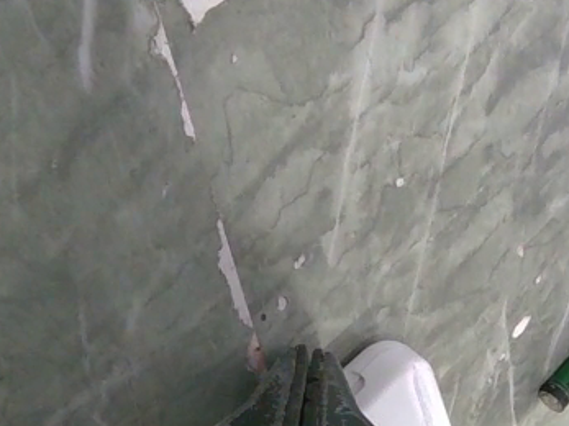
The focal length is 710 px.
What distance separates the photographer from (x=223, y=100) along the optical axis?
0.12 m

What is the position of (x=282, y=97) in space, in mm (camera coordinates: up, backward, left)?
(20, -126, 0)

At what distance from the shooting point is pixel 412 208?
157mm

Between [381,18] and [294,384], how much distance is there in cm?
6.9

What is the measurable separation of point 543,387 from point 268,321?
0.422 feet

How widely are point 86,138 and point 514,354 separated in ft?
0.50

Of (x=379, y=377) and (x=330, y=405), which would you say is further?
(x=379, y=377)

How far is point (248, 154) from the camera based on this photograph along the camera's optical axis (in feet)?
0.41

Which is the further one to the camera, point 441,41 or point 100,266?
point 441,41

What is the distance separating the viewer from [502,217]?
18.0 centimetres

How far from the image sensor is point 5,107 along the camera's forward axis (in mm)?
99

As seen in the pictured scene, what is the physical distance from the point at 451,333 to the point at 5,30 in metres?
0.13

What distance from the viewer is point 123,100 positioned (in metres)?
0.11

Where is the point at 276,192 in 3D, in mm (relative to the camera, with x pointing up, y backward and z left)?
(4, -132, 1)

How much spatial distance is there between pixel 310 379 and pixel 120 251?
0.04 metres

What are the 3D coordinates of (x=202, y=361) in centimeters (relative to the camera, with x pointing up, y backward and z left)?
(-2.8, -13.5, 1.5)

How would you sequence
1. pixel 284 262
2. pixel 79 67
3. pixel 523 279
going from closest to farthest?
pixel 79 67, pixel 284 262, pixel 523 279

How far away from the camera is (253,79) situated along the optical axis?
12.1cm

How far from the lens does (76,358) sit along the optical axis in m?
0.12

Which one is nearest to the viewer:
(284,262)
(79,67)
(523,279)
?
(79,67)

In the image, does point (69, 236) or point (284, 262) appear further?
point (284, 262)

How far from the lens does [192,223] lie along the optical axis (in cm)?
12.3

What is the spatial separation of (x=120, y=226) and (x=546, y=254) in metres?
0.13
